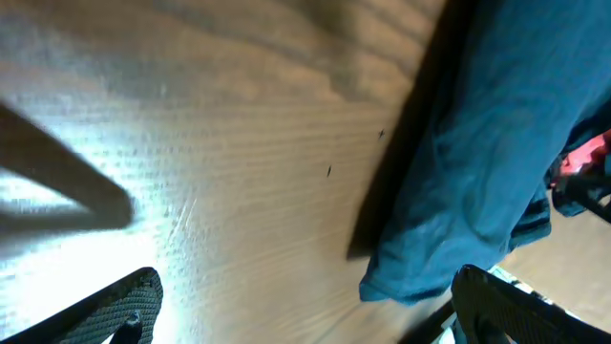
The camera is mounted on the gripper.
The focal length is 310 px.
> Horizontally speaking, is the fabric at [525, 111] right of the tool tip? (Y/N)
Y.
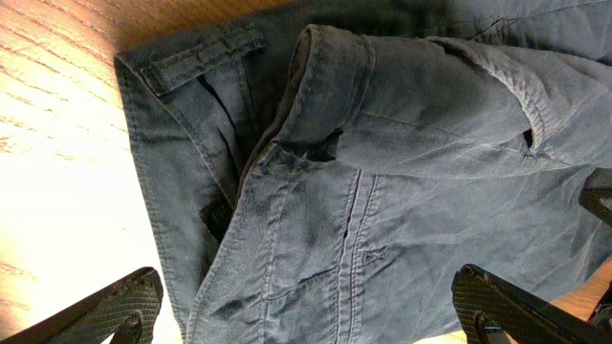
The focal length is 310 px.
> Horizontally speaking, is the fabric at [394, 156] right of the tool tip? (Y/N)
Y.
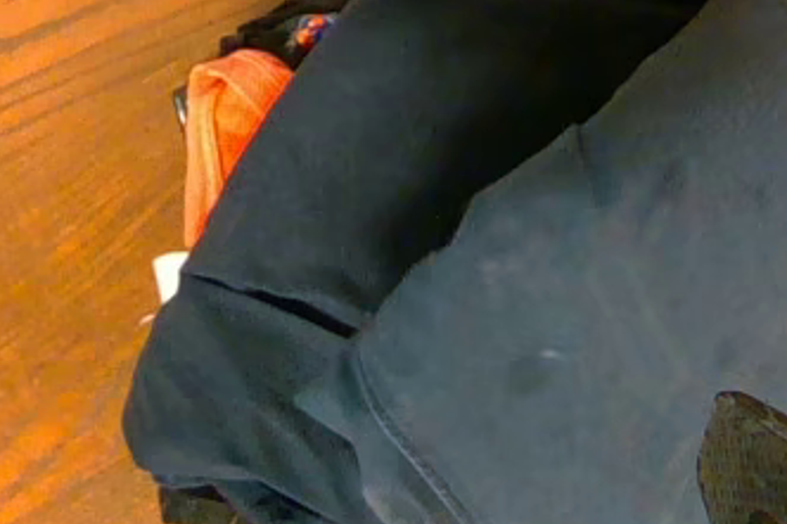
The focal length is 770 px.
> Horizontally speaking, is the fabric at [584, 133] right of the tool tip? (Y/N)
Y.
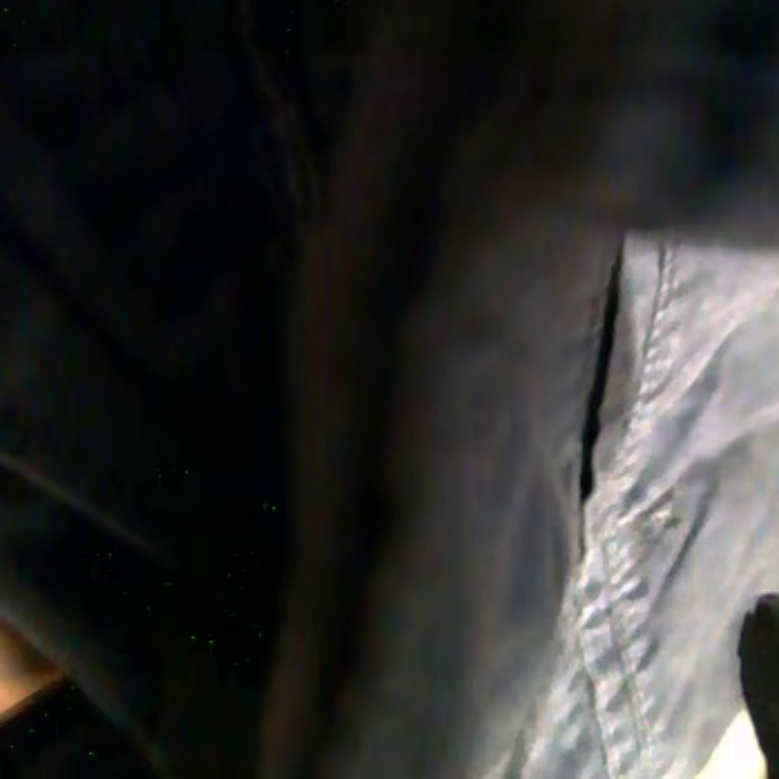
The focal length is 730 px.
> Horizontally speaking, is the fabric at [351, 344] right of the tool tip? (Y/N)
N.
